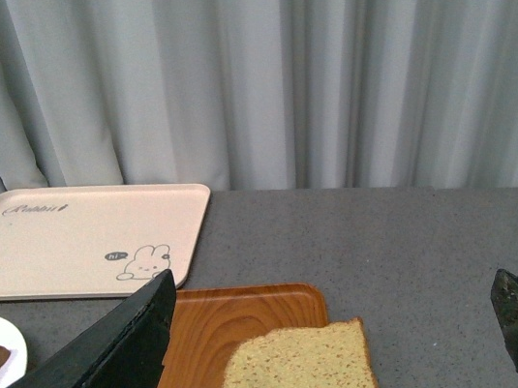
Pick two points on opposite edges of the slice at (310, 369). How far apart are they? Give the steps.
Physical size ≈ 13.9 cm
Edges: (226, 369), (370, 369)
Apparent size = 370 − 226 = 144 px
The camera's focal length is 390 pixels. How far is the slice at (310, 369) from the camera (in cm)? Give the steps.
Distance = focal length × physical size ÷ apparent size = 390 × 13.9 ÷ 144 = 37.6 cm
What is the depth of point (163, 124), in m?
0.646
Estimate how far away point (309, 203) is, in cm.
68.1
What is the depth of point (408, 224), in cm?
61.9
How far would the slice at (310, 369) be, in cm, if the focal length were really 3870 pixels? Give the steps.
Distance = focal length × physical size ÷ apparent size = 3870 × 13.9 ÷ 144 = 373.6 cm
